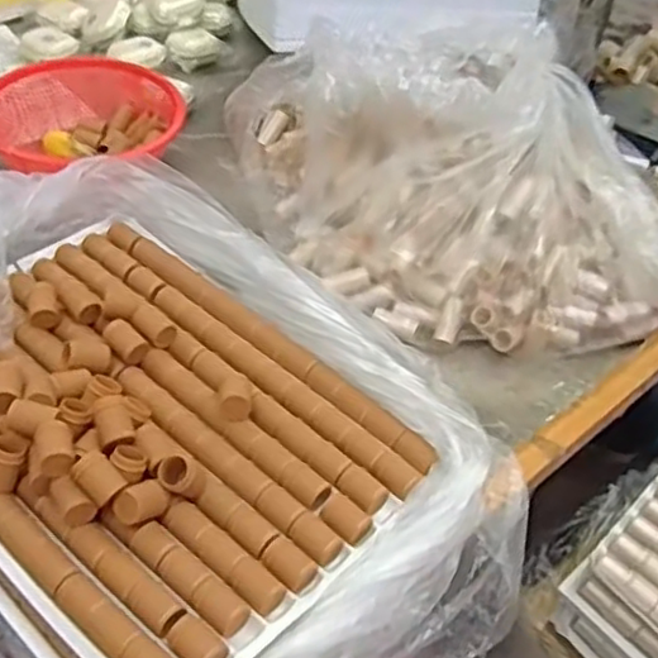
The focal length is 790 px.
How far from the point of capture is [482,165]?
80.1cm

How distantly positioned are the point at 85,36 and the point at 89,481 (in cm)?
86.5

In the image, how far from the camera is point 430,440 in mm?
631

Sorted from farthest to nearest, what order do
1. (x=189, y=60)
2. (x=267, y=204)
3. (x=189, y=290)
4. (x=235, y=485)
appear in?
(x=189, y=60) > (x=267, y=204) > (x=189, y=290) > (x=235, y=485)

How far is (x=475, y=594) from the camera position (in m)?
0.582

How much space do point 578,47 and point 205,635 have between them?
2.952 feet

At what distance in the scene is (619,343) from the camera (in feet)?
2.592

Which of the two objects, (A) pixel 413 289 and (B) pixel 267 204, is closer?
(A) pixel 413 289

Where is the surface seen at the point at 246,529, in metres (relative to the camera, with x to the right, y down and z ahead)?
(-0.060, 0.144, 0.552)

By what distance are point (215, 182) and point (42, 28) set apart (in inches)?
17.66

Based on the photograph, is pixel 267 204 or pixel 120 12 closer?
pixel 267 204

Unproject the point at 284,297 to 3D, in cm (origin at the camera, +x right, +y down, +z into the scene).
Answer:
(-4.2, -2.7, 72.4)

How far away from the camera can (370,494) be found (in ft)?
1.945

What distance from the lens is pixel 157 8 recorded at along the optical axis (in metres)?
1.178

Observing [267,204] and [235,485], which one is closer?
[235,485]

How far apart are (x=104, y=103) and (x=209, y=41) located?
221 mm

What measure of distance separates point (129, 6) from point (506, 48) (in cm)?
61.4

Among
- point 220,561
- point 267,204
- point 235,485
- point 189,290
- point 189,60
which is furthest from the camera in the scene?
point 189,60

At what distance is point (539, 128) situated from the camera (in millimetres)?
815

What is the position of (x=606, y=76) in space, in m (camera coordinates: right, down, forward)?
(0.392, -0.355, 1.178)

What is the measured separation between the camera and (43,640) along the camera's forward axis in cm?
50.1

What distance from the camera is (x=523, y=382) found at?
760 mm

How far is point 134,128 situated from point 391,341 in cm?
45.9
